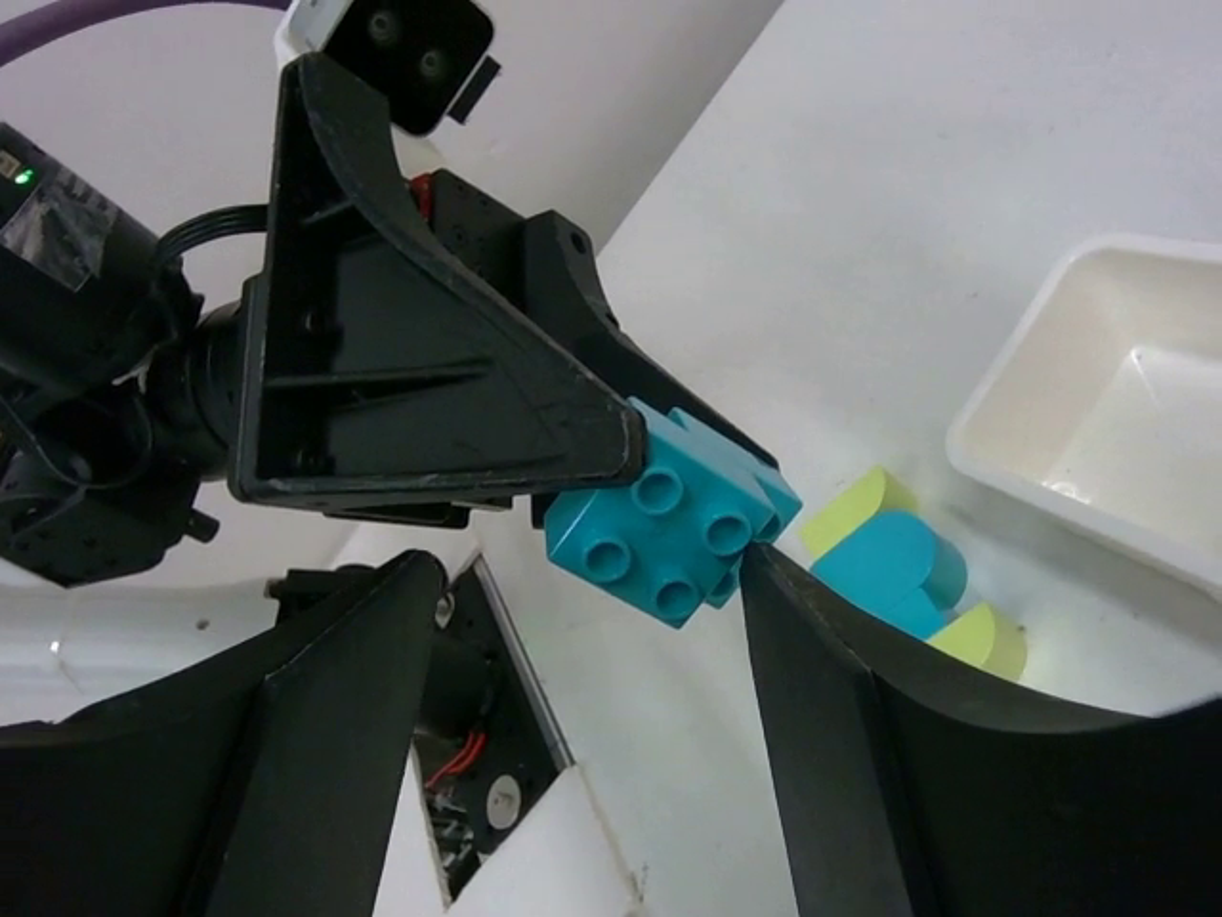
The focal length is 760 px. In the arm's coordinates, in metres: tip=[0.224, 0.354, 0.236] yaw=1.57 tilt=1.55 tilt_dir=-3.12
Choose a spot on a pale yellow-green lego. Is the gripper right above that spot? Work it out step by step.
Pale yellow-green lego: at (875, 491)
Spot straight below the gripper: (588, 561)
Offset right in the picture ≈ -0.003 m
Offset up in the picture ≈ 0.110 m
Picture right, in the arm's axes = (cos(yaw), sin(yaw)) = (cos(1.57), sin(1.57)) = (0.001, 1.000)
Picture up, in the arm's axes = (-sin(yaw), cos(yaw)) = (-1.000, 0.001)
Move = offset right · picture right + offset up · picture up = -0.003 · (0.001, 1.000) + 0.110 · (-1.000, 0.001) = (-0.110, -0.003) m
Target = tip + move = (0.224, 0.354) + (-0.110, -0.003) = (0.114, 0.351) m
Distance to move = √((-0.110)² + (-0.003)²) = 0.110 m
Lined up (within 0.02 m)? 0.110 ≥ 0.02, so no
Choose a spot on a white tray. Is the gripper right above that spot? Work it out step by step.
White tray: at (1093, 421)
Spot straight below the gripper: (588, 561)
Offset right in the picture ≈ 0.079 m
Offset up in the picture ≈ 0.116 m
Picture right, in the arm's axes = (cos(yaw), sin(yaw)) = (cos(1.57), sin(1.57)) = (0.001, 1.000)
Picture up, in the arm's axes = (-sin(yaw), cos(yaw)) = (-1.000, 0.001)
Move = offset right · picture right + offset up · picture up = 0.079 · (0.001, 1.000) + 0.116 · (-1.000, 0.001) = (-0.116, 0.079) m
Target = tip + move = (0.224, 0.354) + (-0.116, 0.079) = (0.108, 0.433) m
Distance to move = √((-0.116)² + 0.079²) = 0.140 m
Lined up (within 0.02 m)? 0.140 ≥ 0.02, so no
